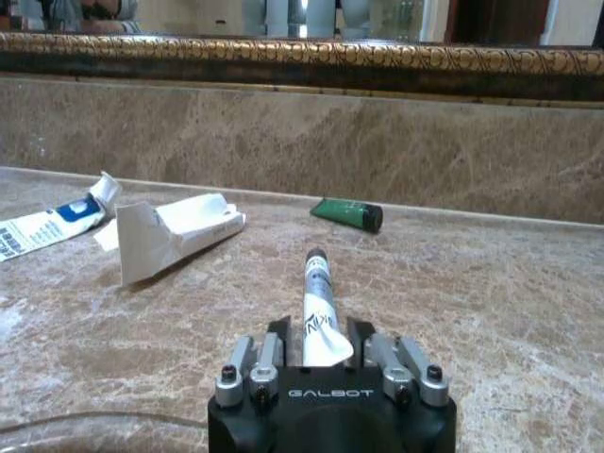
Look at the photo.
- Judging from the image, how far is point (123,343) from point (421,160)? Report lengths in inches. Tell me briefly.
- Somewhere around 16.6 inches.
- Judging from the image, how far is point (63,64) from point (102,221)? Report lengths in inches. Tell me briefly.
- Somewhere around 11.2 inches.
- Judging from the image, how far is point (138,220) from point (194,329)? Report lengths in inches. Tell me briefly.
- Somewhere around 3.4 inches.
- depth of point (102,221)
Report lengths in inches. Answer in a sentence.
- Its depth is about 15.0 inches.
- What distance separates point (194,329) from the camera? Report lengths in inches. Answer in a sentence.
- Point (194,329) sits about 8.7 inches away.
